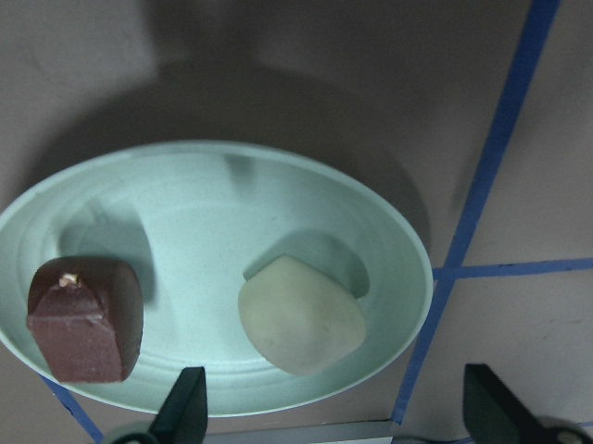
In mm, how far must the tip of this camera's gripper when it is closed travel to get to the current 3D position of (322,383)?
105

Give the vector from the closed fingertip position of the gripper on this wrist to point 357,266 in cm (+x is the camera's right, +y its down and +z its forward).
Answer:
(1.7, -3.6, 5.4)

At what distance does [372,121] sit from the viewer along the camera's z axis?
0.164 metres

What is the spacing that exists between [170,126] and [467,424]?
147 millimetres

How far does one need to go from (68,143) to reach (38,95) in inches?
0.77

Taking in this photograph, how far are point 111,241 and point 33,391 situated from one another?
6.40 inches

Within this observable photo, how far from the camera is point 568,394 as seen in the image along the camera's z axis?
355mm

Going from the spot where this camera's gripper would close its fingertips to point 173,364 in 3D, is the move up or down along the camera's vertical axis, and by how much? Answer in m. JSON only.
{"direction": "down", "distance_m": 0.028}

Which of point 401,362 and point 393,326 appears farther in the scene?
point 401,362

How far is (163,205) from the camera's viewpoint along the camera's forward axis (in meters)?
0.179

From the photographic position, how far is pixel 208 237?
193mm

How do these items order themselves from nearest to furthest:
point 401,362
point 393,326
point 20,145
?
point 20,145 < point 393,326 < point 401,362

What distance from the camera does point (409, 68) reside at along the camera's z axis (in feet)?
0.494

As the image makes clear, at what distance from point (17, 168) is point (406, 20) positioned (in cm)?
15.3

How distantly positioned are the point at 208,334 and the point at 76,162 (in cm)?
12.2

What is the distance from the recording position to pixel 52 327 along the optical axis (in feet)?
0.535

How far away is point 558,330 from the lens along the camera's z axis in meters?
0.282

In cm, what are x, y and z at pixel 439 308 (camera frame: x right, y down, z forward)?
(8.2, 5.2, 25.2)

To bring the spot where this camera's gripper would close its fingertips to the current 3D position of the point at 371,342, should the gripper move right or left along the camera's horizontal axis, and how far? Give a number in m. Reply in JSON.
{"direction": "right", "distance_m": 0.028}

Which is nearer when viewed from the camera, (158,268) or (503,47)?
(503,47)

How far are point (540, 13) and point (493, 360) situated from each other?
0.239 metres

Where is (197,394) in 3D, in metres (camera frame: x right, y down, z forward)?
(-0.032, 0.054, 0.134)

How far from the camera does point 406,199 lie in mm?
192

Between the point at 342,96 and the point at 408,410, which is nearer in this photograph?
the point at 342,96

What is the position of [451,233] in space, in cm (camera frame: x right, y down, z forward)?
(7.4, 0.6, 21.0)

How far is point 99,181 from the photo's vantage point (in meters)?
0.161

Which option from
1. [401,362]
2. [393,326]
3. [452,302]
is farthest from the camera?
[401,362]
